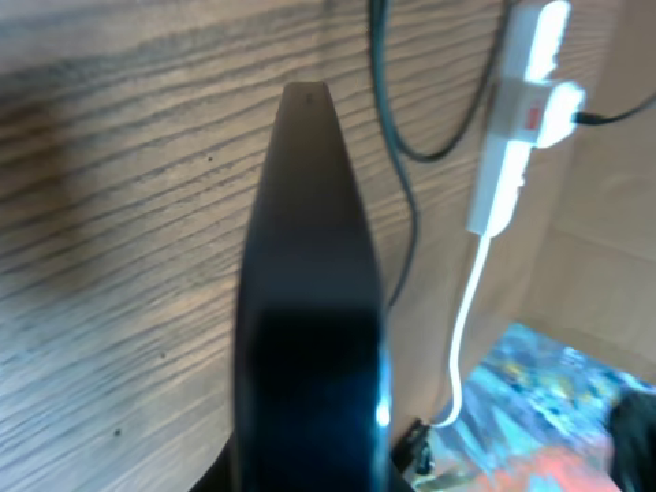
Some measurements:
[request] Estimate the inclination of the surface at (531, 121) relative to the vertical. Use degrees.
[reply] 5
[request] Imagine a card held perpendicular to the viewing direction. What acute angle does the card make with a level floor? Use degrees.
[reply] 57
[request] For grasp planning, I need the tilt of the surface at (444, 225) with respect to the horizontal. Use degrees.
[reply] 0
